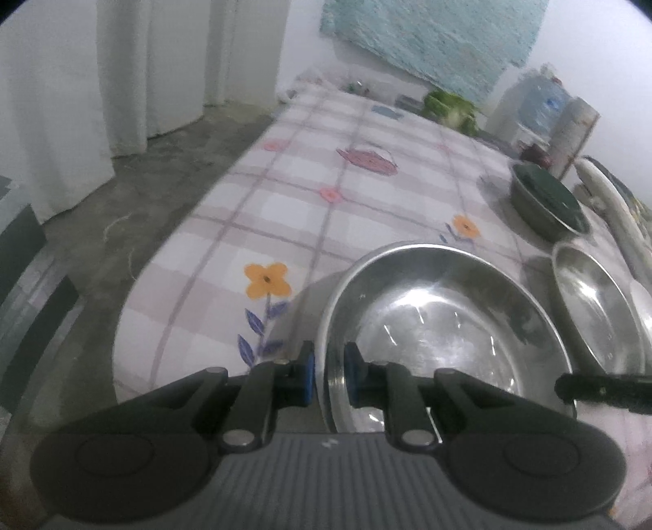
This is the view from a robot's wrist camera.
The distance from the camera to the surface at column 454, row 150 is 0.446 m.
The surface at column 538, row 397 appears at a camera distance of 0.156 m.
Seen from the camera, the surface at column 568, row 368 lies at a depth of 0.147 m.
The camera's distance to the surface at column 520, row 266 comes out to 0.287 m.
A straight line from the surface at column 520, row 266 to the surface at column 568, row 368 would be 0.166 m long.
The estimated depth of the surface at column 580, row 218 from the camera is 0.351 m.
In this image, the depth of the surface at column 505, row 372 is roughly 0.175 m.
